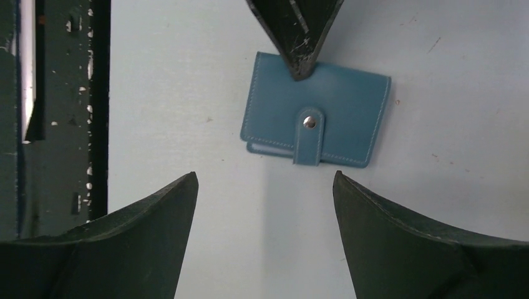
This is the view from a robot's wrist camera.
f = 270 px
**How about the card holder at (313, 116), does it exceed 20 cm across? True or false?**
False

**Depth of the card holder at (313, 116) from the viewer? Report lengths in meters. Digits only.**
0.206

